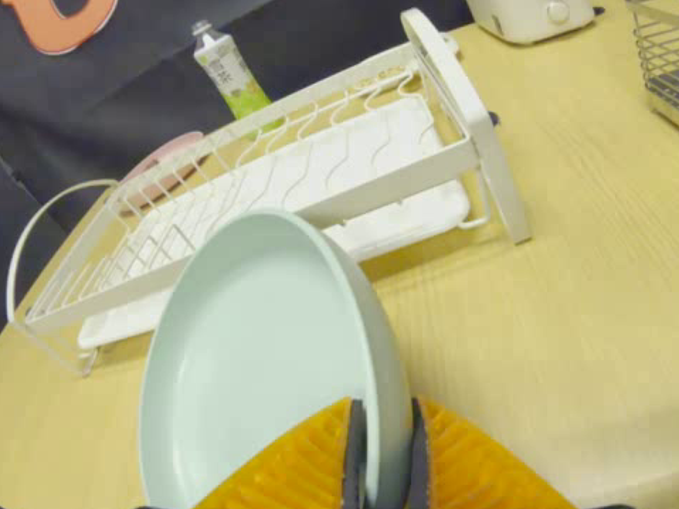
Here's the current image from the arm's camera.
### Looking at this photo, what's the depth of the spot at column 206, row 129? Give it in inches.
About 36.3 in.

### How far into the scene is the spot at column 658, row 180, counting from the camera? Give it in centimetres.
About 24.6 cm.

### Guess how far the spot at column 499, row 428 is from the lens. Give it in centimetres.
About 18.1 cm.

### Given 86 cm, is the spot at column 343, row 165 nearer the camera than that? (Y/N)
Y.

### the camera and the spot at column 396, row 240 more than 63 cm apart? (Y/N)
N.

